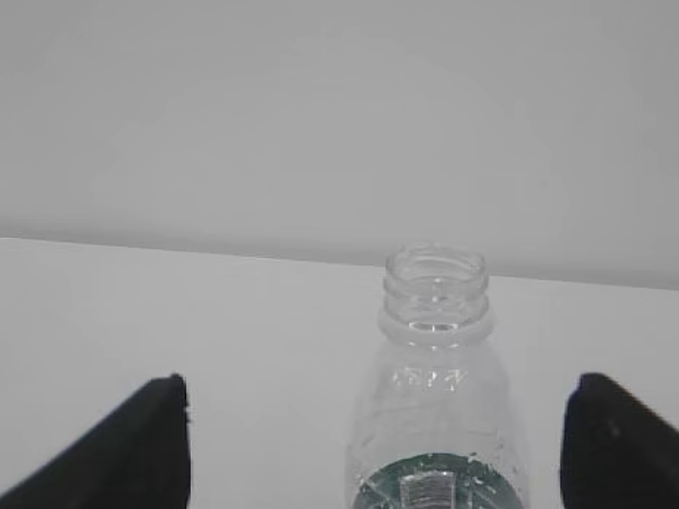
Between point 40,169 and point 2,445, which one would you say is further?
point 40,169

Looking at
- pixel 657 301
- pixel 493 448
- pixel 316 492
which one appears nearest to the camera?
pixel 493 448

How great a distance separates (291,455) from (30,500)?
11.67 inches

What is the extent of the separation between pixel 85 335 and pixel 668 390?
0.36 metres

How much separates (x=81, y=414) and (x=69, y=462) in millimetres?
341

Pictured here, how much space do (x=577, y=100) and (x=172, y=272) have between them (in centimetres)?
32.2

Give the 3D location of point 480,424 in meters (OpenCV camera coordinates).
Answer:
(0.042, 0.051, 0.215)

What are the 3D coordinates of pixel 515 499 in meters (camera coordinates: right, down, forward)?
(0.054, 0.076, 0.221)

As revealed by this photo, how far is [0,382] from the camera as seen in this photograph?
446mm

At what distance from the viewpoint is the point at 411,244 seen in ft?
1.82

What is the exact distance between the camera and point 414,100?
1.637 ft

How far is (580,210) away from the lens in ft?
1.68

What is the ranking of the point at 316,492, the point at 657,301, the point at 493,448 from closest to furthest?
1. the point at 493,448
2. the point at 316,492
3. the point at 657,301

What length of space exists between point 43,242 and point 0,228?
0.05m

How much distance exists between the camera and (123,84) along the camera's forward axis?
0.55 meters

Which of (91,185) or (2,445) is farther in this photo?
(91,185)

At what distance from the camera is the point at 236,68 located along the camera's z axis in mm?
518

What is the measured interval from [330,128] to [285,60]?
57 mm

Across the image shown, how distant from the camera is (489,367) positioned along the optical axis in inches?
17.06

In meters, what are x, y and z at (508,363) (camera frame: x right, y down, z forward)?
(0.103, 0.066, 0.435)

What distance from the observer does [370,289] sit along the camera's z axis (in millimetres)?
524

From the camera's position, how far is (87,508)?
0.09 metres

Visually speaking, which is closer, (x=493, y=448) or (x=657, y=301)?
(x=493, y=448)
